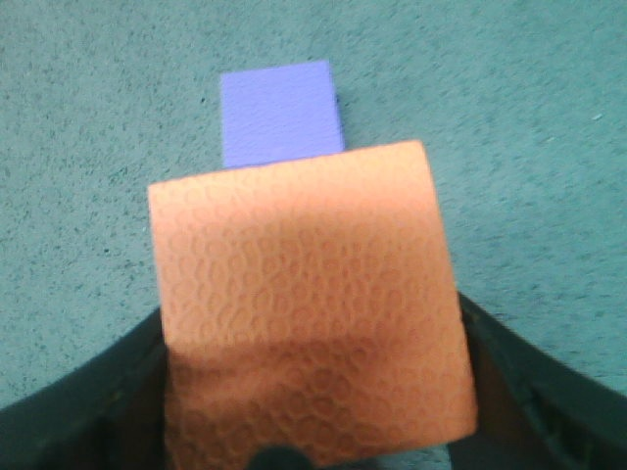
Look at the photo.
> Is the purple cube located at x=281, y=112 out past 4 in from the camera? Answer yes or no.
Yes
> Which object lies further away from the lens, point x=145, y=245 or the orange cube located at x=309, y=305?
That would be point x=145, y=245.
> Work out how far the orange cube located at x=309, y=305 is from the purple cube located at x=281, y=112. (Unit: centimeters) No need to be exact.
Roughly 17 cm.
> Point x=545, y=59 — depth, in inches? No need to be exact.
I'd say 13 in.
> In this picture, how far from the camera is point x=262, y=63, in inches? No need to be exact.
Maybe 13 in.
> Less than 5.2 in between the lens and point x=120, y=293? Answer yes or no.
No
